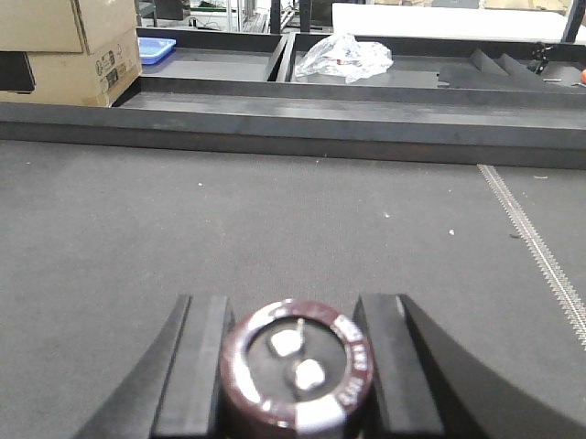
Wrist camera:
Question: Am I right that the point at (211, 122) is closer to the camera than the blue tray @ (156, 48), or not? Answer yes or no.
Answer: yes

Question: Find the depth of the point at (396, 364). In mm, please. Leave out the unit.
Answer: 89

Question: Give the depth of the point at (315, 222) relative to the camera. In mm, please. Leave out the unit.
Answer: 651

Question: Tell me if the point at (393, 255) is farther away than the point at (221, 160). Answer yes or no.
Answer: no

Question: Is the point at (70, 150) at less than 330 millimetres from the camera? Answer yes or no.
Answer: no

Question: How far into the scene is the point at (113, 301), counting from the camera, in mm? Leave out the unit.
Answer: 523

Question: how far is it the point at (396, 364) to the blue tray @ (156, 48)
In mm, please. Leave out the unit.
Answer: 1622

